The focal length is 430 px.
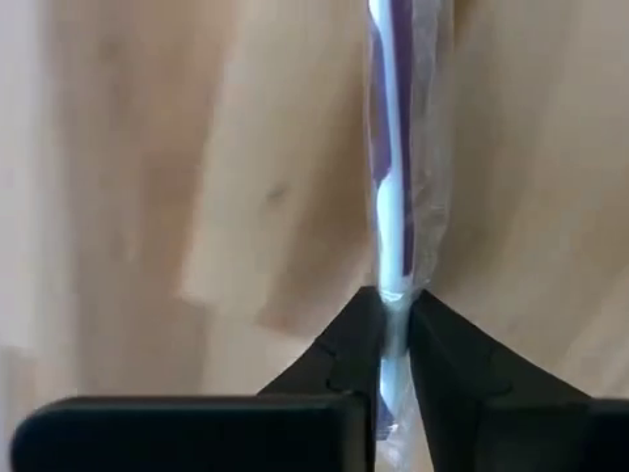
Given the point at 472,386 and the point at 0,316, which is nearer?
the point at 472,386

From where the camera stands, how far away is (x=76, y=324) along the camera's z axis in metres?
0.140

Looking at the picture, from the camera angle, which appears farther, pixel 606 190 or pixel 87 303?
pixel 87 303

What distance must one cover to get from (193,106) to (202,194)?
0.071 feet

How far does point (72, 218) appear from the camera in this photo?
12.2cm

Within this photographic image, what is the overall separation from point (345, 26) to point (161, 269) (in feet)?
0.264

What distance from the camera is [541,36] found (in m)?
0.080

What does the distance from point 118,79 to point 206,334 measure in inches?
2.87

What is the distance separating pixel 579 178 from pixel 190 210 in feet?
0.309

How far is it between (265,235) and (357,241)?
2.4 centimetres

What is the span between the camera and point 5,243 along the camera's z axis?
0.430 ft

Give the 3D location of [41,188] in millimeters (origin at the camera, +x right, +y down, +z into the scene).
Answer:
(-73, -13, 120)

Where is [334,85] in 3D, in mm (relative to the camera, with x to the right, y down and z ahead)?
(5, -33, 92)

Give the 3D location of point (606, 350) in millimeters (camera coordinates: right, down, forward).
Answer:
(77, 31, 105)

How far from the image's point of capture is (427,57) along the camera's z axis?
0.085 metres

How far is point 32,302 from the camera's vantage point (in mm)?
139

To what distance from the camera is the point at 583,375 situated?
11.0 centimetres

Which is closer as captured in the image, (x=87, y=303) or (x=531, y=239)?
(x=531, y=239)

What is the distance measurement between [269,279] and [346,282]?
0.070ft

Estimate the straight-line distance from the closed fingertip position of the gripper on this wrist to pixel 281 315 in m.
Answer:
0.033

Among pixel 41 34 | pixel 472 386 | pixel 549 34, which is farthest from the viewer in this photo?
pixel 41 34

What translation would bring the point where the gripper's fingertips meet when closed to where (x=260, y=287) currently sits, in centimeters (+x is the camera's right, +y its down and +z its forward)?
(-3.5, -0.6, 1.1)

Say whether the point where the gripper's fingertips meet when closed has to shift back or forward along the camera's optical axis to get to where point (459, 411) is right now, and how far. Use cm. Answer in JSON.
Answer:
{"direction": "back", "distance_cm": 4.6}

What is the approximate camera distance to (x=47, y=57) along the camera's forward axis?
4.09 inches

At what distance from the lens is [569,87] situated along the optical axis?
0.082m

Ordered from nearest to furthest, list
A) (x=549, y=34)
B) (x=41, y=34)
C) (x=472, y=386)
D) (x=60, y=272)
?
(x=472, y=386)
(x=549, y=34)
(x=41, y=34)
(x=60, y=272)

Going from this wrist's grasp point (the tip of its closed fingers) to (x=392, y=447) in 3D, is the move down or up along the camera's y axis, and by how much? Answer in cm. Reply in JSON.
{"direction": "down", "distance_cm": 4.6}
